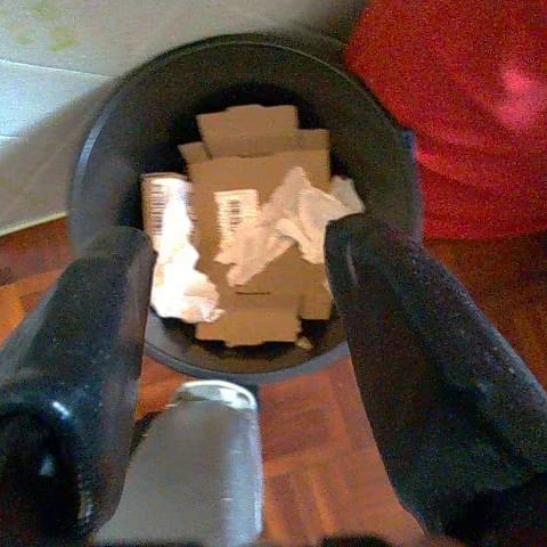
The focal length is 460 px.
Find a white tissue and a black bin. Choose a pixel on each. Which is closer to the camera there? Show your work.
White tissue: pixel (298, 211), depth: about 51.1 cm
Black bin: pixel (213, 74), depth: about 41.1 cm
Comparison: 41.1 < 51.1
Closer to the camera: black bin
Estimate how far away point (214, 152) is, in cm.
52.3
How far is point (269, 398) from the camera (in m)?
0.661
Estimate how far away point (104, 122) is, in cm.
39.2
